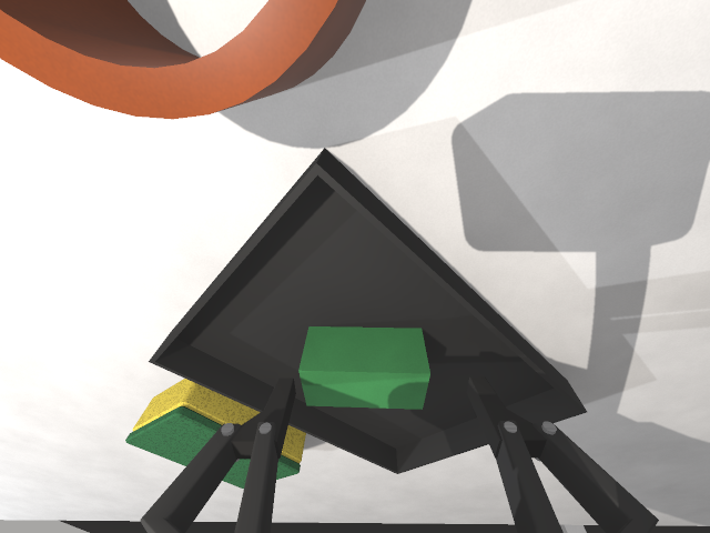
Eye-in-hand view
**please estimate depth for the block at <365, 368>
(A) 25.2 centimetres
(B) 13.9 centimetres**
B

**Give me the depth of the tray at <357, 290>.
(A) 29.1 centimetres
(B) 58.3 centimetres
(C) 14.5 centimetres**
C

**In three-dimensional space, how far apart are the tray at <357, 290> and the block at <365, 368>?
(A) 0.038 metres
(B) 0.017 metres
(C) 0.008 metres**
A

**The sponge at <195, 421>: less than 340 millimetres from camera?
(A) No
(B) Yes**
B

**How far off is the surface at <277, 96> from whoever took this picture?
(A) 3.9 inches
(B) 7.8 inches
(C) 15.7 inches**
A

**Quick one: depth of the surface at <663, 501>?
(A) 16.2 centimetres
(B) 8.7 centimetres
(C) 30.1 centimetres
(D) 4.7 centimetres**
C

